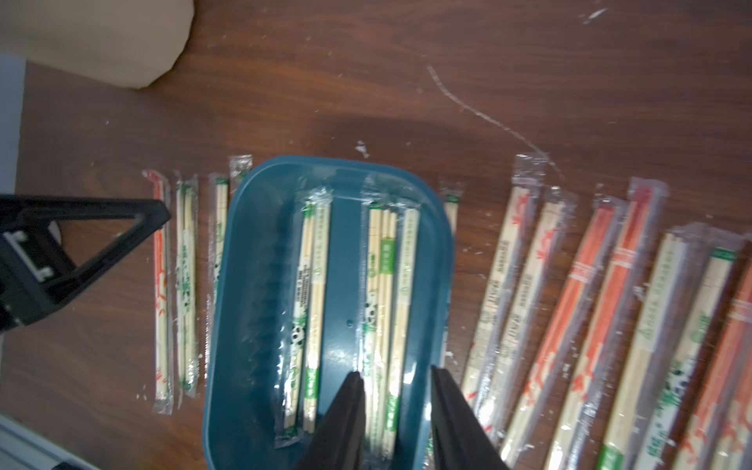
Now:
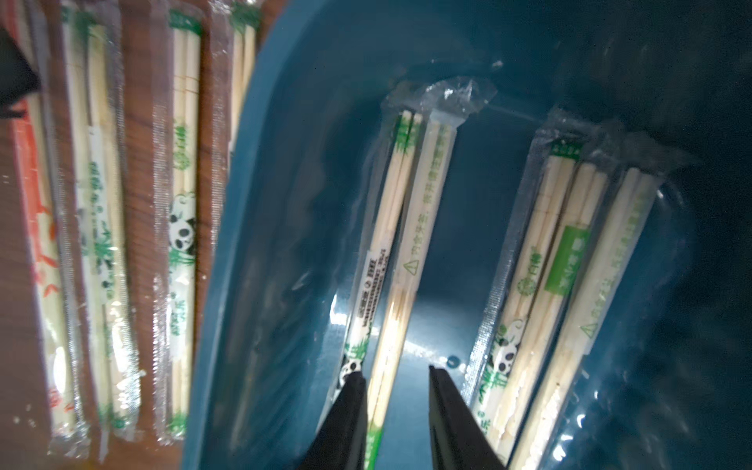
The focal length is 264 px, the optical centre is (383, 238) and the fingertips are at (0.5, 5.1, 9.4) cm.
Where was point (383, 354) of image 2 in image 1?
[313, 320]
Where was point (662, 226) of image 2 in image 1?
[424, 232]
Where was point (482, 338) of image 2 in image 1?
[359, 306]
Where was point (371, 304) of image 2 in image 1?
[303, 294]
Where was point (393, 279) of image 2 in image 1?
[312, 279]
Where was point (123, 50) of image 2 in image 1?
[198, 195]
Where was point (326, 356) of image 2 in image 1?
[286, 329]
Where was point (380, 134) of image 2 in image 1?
[296, 213]
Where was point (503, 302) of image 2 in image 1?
[365, 284]
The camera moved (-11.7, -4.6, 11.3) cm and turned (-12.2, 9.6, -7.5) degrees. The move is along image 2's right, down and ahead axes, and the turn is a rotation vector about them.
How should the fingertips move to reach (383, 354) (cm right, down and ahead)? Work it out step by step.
Match in image 1: (313, 320)
Lens distortion: small
Without the rotation = (313, 320) rotated by (12.2, -9.6, 7.5) degrees = (260, 252)
Parallax in x = 260 − 383 = -123 px
Pixels from centre = 260 − 383 = -123 px
Depth = (focal length × move right − pixels from centre × move ahead) ÷ parallax = (264 × (-11.7) − (-123) × 11.3) ÷ (-123) = (-3088.8 − (-1389.9)) ÷ (-123) = -1698.9 ÷ (-123) = 13.8 cm
Right of the camera ≈ 0.0 cm
Down from the camera ≈ 5.7 cm
From the fingertips = (right, down, depth) − fingertips = (0.0, 5.7, 13.8) − (0.5, 5.1, 9.4) = (-0.5, 0.6, 4.4) cm
Is that point where the fingertips would close? no
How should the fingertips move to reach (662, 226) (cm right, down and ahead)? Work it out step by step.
Match in image 1: (424, 232)
Lens distortion: small
Without the rotation = (424, 232) rotated by (12.2, -9.6, 7.5) degrees = (384, 178)
Parallax in x = 384 − 662 = -278 px
Pixels from centre = 384 − 383 = 1 px
Depth = (focal length × move right − pixels from centre × move ahead) ÷ parallax = (264 × (-11.7) − 1 × 11.3) ÷ (-278) = (-3088.8 − 11.3) ÷ (-278) = -3100.1 ÷ (-278) = 11.2 cm
Right of the camera = (x − centre x) × depth ÷ focal length = (662 − 383) × 11.2 ÷ 264 = 11.8 cm
Down from the camera = (y − centre y) × depth ÷ focal length = (226 − 238) × 11.2 ÷ 264 = -0.5 cm
From the fingertips = (right, down, depth) − fingertips = (11.8, -0.5, 11.2) − (0.5, 5.1, 9.4) = (11.3, -5.6, 1.8) cm
Is that point where the fingertips would close? no
